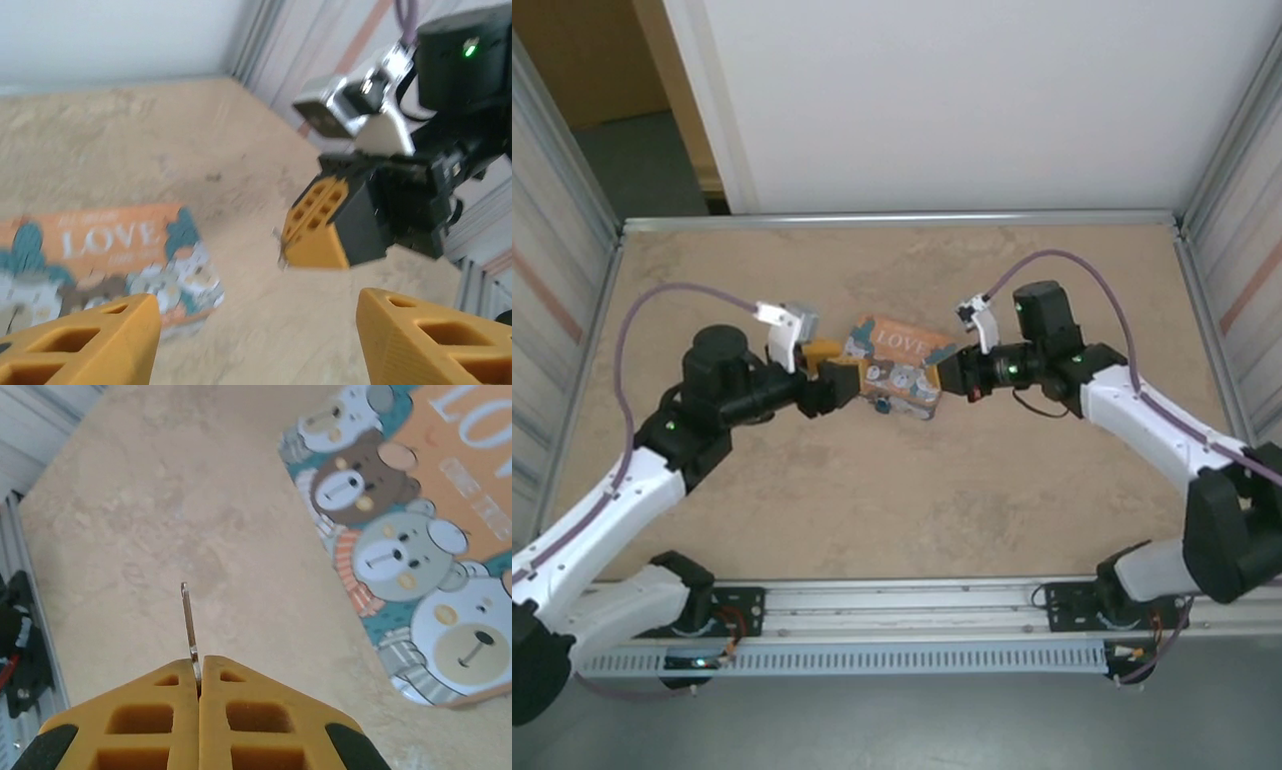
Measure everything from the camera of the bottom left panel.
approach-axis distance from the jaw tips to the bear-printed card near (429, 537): 9.2 centimeters
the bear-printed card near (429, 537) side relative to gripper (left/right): right
